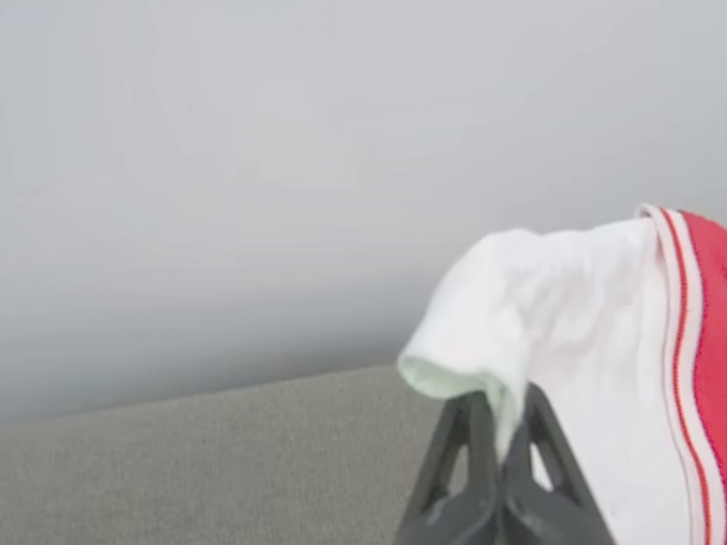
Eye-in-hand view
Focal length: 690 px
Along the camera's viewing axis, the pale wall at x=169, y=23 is 38 centimeters out.
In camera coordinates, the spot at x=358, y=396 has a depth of 45 centimeters.
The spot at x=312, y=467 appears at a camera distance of 41 centimeters.
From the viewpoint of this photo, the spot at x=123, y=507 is 41 centimeters away.
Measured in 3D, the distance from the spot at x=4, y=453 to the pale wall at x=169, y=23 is 26 centimeters.
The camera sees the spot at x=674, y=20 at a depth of 39 centimeters.
